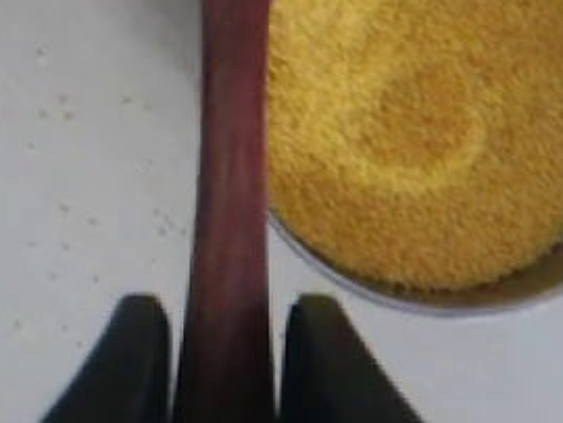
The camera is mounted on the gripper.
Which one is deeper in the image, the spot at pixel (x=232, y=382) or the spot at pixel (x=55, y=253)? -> the spot at pixel (x=55, y=253)
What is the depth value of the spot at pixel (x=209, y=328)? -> ~10.3 centimeters
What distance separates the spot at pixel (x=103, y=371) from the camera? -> ~9.8 centimeters
